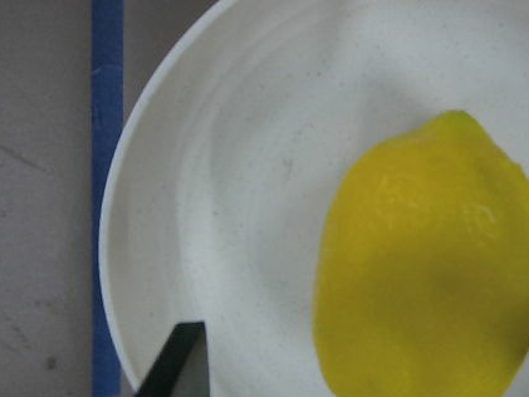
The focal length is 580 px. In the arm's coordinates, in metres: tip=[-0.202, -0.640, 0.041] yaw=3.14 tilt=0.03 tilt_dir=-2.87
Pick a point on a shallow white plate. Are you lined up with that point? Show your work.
Shallow white plate: at (248, 133)
Spot straight below the gripper: (381, 330)
Offset right in the picture ~ -0.038 m
Offset up in the picture ~ 0.052 m
Picture right, in the arm's axes = (cos(yaw), sin(yaw)) = (cos(3.14), sin(3.14)) = (-1.000, 0.002)
Picture up, in the arm's axes = (-sin(yaw), cos(yaw)) = (-0.002, -1.000)
Move = offset right * picture right + offset up * picture up = -0.038 * (-1.000, 0.002) + 0.052 * (-0.002, -1.000) = (0.038, -0.052) m
Goal = tip + move = (-0.202, -0.640) + (0.038, -0.052) = (-0.164, -0.692) m
Length of the move = sqrt(0.038**2 + (-0.052)**2) = 0.064 m
Lined up (within 0.02 m)? 0.064 >= 0.02, so no
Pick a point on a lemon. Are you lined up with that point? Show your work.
Lemon: at (434, 270)
Spot straight below the gripper: (381, 330)
Offset right in the picture ~ 0.011 m
Offset up in the picture ~ 0.024 m
Picture right, in the arm's axes = (cos(yaw), sin(yaw)) = (cos(3.14), sin(3.14)) = (-1.000, 0.002)
Picture up, in the arm's axes = (-sin(yaw), cos(yaw)) = (-0.002, -1.000)
Move = offset right * picture right + offset up * picture up = 0.011 * (-1.000, 0.002) + 0.024 * (-0.002, -1.000) = (-0.011, -0.024) m
Goal = tip + move = (-0.202, -0.640) + (-0.011, -0.024) = (-0.213, -0.664) m
Length of the move = sqrt((-0.011)**2 + (-0.024)**2) = 0.026 m
Lined up (within 0.02 m)? 0.026 >= 0.02, so no
